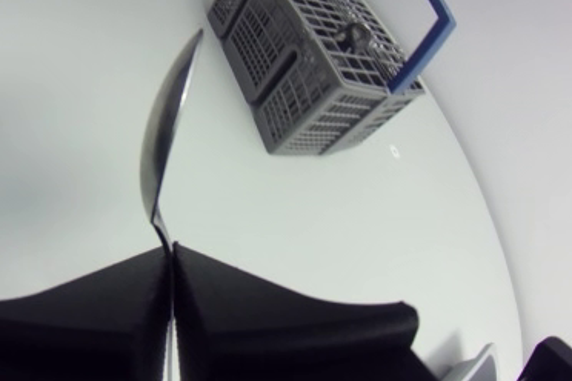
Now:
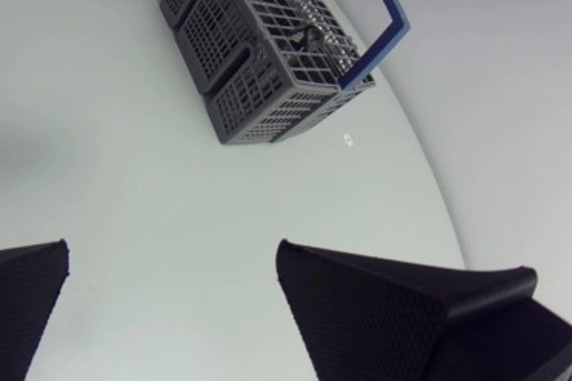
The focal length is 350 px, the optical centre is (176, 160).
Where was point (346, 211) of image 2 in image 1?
[396, 227]
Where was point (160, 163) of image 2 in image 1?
[205, 171]
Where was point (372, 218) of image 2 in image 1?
[422, 236]
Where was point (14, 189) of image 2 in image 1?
[51, 190]
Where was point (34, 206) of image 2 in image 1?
[71, 208]
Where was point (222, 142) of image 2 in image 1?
[269, 152]
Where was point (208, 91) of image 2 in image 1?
[255, 99]
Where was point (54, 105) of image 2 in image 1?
[97, 108]
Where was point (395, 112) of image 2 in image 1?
[443, 128]
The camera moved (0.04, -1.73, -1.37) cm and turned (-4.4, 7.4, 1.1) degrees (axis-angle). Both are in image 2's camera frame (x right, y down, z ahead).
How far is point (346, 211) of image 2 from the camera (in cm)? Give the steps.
Same point in image 1: (396, 227)
Lens distortion: too large to triangulate
Depth ≈ 39.9 cm
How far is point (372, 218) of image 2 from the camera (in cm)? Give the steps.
Same point in image 1: (422, 236)
Lens distortion: too large to triangulate
Depth ≈ 41.8 cm
